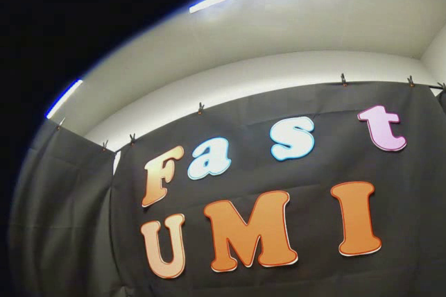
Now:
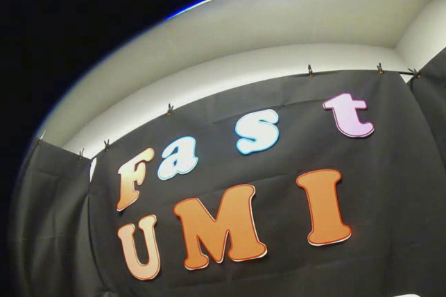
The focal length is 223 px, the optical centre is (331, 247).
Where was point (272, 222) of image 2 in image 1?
[304, 230]
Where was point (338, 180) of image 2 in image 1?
[371, 192]
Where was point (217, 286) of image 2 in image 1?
[244, 289]
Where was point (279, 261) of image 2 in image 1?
[309, 269]
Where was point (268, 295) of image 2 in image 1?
out of view
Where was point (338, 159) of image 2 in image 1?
[371, 172]
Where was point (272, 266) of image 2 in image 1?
[302, 273]
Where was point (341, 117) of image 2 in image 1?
[376, 130]
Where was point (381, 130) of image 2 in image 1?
[413, 144]
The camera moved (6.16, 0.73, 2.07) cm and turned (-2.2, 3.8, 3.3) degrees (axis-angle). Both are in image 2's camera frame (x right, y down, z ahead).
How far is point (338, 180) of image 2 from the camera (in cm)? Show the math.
Same point in image 1: (371, 192)
Lens distortion: too large to triangulate
Estimated depth ≈ 82.5 cm
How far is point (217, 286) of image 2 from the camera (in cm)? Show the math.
Same point in image 1: (244, 289)
Lens distortion: too large to triangulate
Estimated depth ≈ 80.2 cm
